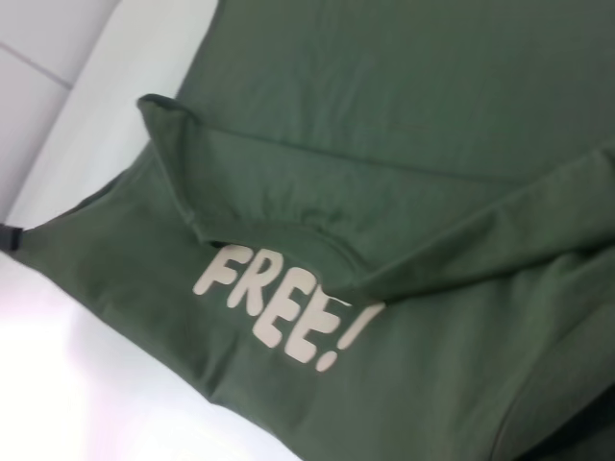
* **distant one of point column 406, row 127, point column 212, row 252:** point column 212, row 252
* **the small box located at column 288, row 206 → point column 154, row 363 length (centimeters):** Can't see any small box.
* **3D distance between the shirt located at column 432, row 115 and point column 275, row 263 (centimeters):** 14.4
